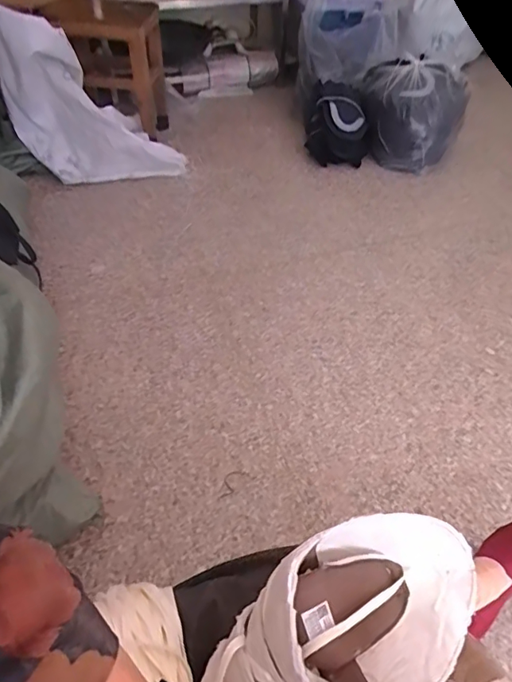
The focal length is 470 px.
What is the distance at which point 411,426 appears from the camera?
972mm

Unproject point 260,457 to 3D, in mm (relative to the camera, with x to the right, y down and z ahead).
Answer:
(9, 227, 918)

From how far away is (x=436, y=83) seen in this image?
1.433m

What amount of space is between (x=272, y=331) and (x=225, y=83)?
109.5 centimetres

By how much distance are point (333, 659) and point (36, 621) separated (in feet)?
0.845

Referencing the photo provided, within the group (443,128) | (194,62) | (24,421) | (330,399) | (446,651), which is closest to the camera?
(446,651)

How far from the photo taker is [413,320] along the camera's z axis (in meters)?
1.153

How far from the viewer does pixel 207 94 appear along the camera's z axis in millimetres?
1649

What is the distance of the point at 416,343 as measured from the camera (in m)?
1.112

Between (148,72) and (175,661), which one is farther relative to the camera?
(148,72)

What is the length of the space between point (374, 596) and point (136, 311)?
84.3 cm

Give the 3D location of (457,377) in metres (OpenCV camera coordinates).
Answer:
(0.454, 0.081, 1.059)

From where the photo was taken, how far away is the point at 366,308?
1.166m

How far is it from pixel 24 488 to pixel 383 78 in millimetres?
1503

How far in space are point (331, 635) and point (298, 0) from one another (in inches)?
84.15

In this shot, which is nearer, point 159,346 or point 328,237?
point 159,346

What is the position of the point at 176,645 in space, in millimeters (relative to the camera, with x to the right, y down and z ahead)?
(-70, 265, 410)

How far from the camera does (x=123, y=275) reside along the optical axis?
3.766 feet

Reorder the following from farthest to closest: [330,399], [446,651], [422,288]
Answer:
[422,288] → [330,399] → [446,651]

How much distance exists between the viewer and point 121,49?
4.821ft

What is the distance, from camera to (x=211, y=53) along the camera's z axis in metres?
1.640

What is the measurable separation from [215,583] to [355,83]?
1583mm

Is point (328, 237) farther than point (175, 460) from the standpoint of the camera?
Yes
